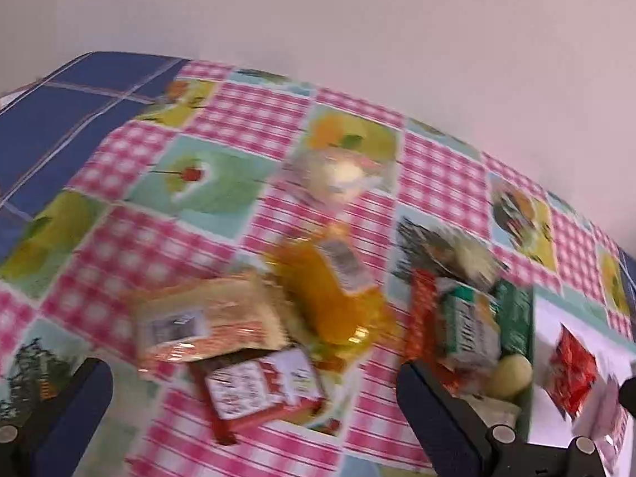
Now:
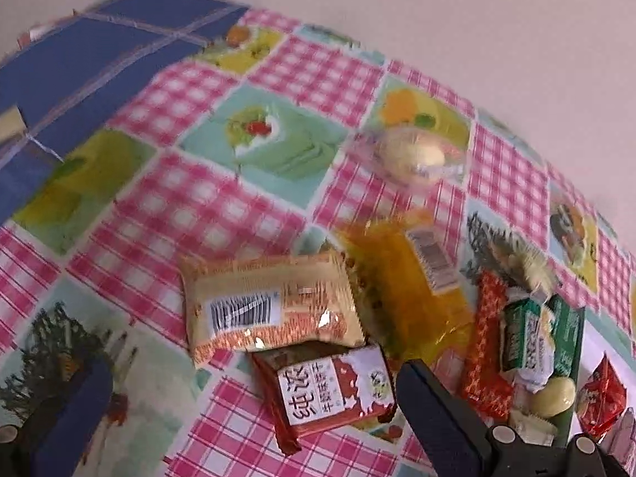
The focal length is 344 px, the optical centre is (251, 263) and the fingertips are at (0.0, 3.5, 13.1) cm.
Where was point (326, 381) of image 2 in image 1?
[252, 380]
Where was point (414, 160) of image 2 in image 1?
[329, 180]
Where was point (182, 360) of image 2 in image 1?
[134, 375]
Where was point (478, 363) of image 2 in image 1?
[414, 354]
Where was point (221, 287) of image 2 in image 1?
[157, 311]
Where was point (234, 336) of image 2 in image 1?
[169, 349]
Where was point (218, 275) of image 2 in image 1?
[154, 301]
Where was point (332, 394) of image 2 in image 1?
[258, 391]
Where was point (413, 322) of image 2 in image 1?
[330, 323]
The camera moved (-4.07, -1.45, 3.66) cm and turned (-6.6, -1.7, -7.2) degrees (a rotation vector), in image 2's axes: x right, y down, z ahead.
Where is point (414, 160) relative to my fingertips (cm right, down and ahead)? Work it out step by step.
Same point in image 1: (329, 180)
Lens distortion: too large to triangulate
Depth ≈ 23.9 cm
Right of the camera ≈ 12.7 cm
Down from the camera ≈ -8.1 cm
From the fingertips = (right, down, depth) − fingertips = (12.7, -8.1, 23.9) − (0.0, 3.5, 13.1) = (12.7, -11.6, 10.8) cm
Is that point where the fingertips would close? no
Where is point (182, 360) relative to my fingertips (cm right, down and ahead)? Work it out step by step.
Same point in image 1: (134, 375)
Lens distortion: too large to triangulate
Depth ≈ 19.3 cm
Right of the camera ≈ -4.1 cm
Down from the camera ≈ 5.7 cm
From the fingertips = (right, down, depth) − fingertips = (-4.1, 5.7, 19.3) − (0.0, 3.5, 13.1) = (-4.1, 2.2, 6.2) cm
Is that point where the fingertips would close? no
